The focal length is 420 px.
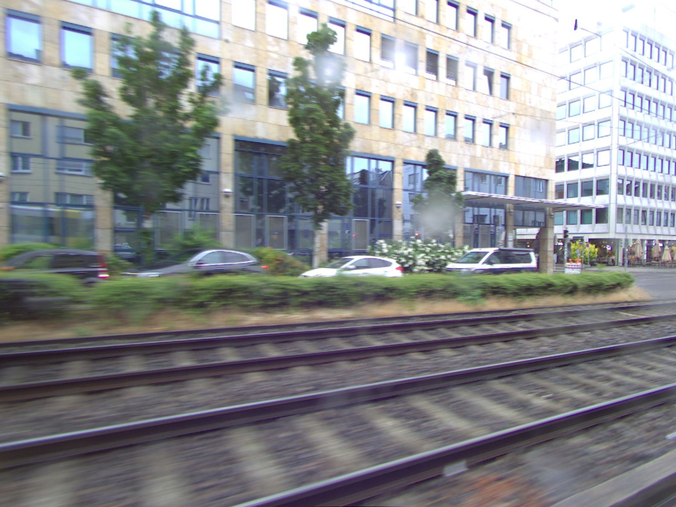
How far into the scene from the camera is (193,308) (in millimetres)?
7958

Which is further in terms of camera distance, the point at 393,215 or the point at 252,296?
the point at 393,215

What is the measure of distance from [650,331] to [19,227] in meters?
10.8

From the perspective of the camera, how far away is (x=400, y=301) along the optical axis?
1005 cm

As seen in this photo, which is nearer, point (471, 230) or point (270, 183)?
point (270, 183)

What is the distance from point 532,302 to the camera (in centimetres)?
1188

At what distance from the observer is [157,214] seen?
1848cm

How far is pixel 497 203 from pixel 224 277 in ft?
80.8

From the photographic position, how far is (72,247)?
38.9ft

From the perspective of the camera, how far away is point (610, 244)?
196 ft

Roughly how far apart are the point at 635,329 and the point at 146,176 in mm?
14627

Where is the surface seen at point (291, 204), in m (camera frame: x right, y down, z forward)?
(-2.34, -2.41, 21.31)

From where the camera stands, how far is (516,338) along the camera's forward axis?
759cm

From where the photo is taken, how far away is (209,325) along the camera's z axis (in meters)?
7.46

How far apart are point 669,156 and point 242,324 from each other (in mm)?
66577

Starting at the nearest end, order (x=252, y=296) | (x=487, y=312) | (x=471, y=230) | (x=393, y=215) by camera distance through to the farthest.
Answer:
(x=252, y=296) → (x=487, y=312) → (x=393, y=215) → (x=471, y=230)

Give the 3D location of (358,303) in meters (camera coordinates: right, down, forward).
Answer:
(0.46, 1.10, 9.56)

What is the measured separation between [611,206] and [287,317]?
51704 mm

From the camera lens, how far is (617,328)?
8.53 m

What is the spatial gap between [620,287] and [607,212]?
131 feet

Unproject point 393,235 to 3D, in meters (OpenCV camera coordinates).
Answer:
(3.25, -0.98, 24.26)

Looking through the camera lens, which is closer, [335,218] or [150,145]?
[150,145]

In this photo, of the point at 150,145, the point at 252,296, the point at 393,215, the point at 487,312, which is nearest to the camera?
the point at 252,296
